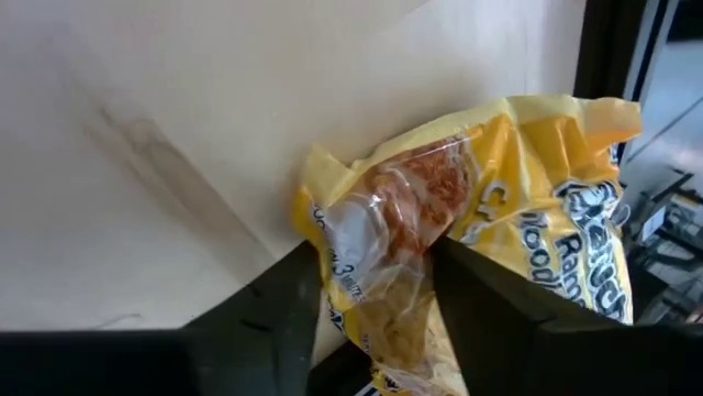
d(the surface at column 481, row 113, the surface at column 102, row 123): 0.096 metres
the surface at column 102, row 123 vs the surface at column 452, row 300 nearer: the surface at column 102, row 123
shallower of the surface at column 473, row 19 and the surface at column 595, row 350: the surface at column 595, row 350
lens-to-surface at column 481, row 113 distance: 0.107 metres
the surface at column 536, row 194 depth value: 0.108 metres
